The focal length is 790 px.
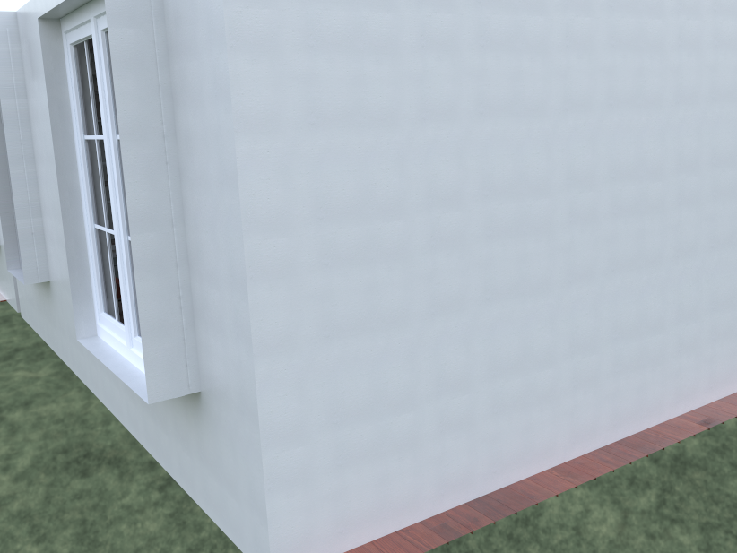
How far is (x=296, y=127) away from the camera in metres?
3.32

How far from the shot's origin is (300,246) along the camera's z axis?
3413 mm

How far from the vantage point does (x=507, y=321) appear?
4121 mm

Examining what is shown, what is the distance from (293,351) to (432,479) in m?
1.07

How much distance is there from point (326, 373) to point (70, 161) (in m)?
2.44

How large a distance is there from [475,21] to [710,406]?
3.03 m

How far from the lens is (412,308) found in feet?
12.4

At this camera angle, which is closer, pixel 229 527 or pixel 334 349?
pixel 334 349

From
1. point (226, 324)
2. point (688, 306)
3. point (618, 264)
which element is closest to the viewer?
point (226, 324)

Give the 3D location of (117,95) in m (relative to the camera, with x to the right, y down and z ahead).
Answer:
(-1.14, -0.82, 3.59)

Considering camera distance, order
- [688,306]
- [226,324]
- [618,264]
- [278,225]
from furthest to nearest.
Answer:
[688,306] → [618,264] → [226,324] → [278,225]

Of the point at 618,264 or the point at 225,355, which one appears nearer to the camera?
the point at 225,355

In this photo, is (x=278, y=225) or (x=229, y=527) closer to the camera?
(x=278, y=225)

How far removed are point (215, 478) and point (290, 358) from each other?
0.96 meters

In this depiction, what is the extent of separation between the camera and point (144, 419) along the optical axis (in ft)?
16.6

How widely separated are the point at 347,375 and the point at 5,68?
4.77m

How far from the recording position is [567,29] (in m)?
4.06

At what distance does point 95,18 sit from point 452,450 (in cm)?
291

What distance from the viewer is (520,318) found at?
416cm

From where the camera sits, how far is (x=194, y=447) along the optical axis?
4265 mm

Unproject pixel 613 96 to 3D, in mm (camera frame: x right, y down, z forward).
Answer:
(1361, -999, 4314)

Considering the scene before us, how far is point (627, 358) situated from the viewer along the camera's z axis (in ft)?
15.3

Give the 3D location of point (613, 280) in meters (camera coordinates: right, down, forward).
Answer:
(1.41, 0.02, 4.52)
